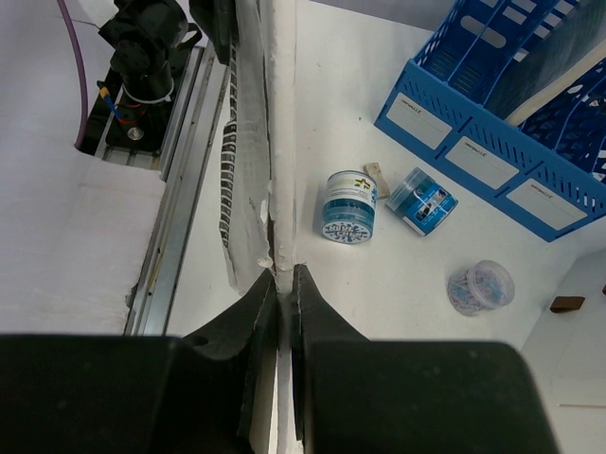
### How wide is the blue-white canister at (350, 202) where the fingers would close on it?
6.0 centimeters

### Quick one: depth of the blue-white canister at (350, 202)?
43.6 centimeters

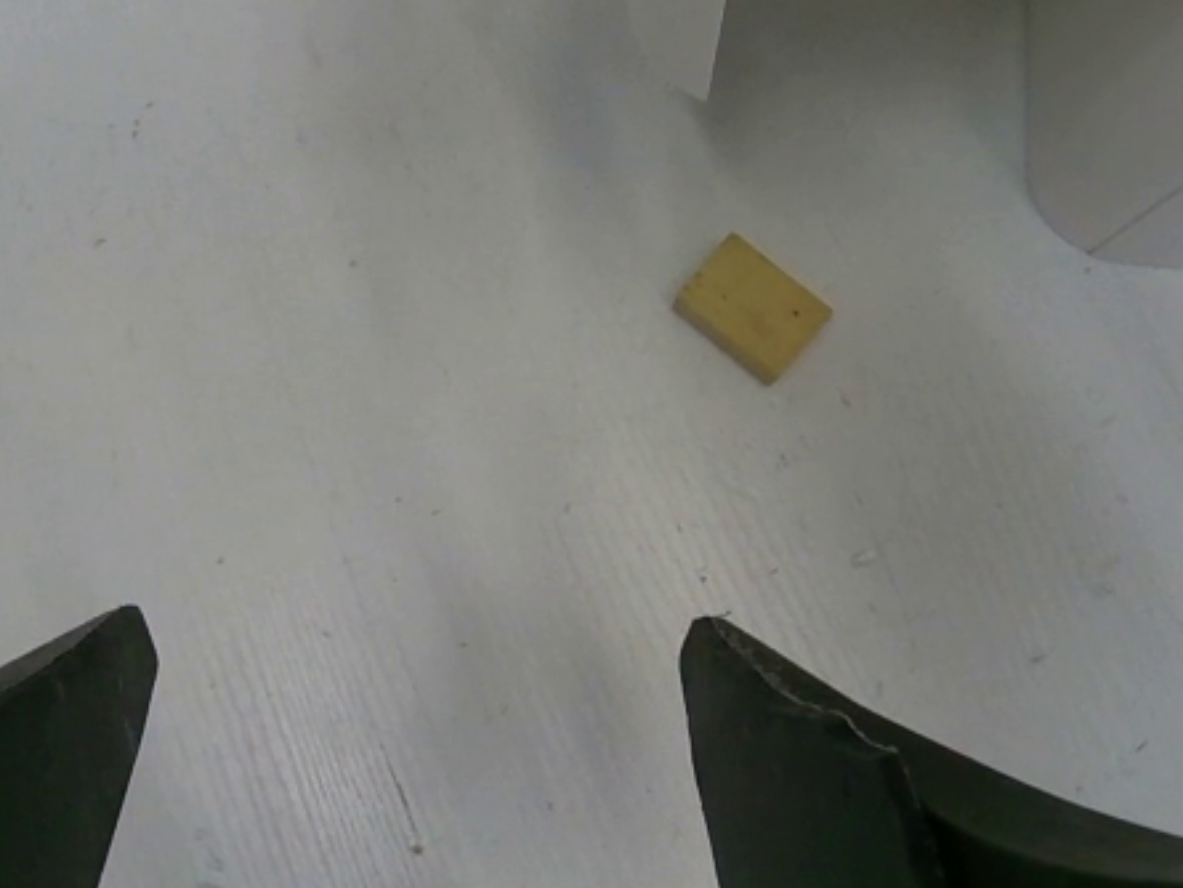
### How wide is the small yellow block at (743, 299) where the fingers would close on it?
3.1 centimeters

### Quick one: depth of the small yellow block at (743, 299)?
25.4 centimeters

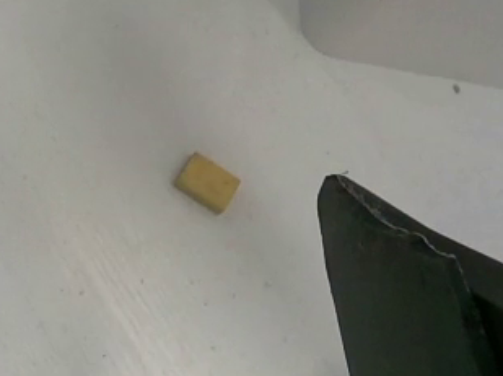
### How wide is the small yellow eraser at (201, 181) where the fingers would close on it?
2.3 centimeters

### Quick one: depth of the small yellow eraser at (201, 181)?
36.7 centimeters

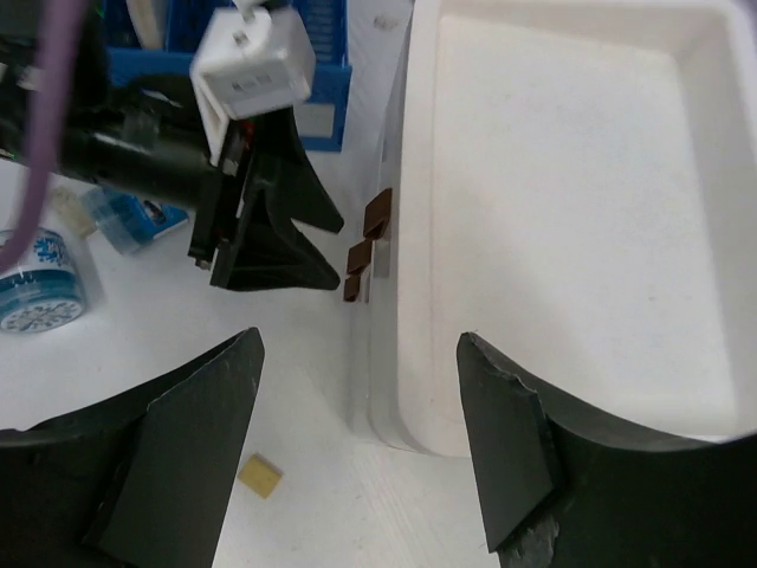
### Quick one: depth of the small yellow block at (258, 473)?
40.5 centimeters

